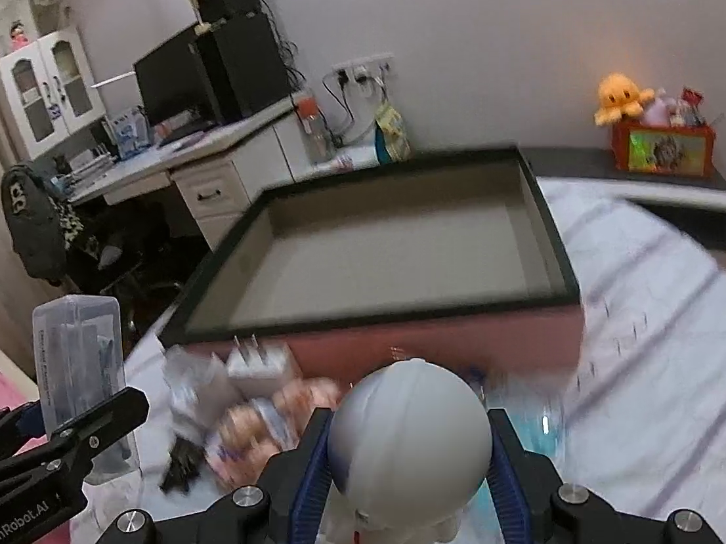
[request] Find the true width of the white round gadget located at <409, 441>. Report lengths in inches. Digits only.
[reply] 1.7
[request] Distance from the white round gadget located at <409, 441> to the plush doll located at <620, 98> (inches)? Digits only.
[reply] 48.2
[request] At what distance from the camera does the white round gadget located at <409, 441> appear (inches)? Digits only.
[reply] 3.7
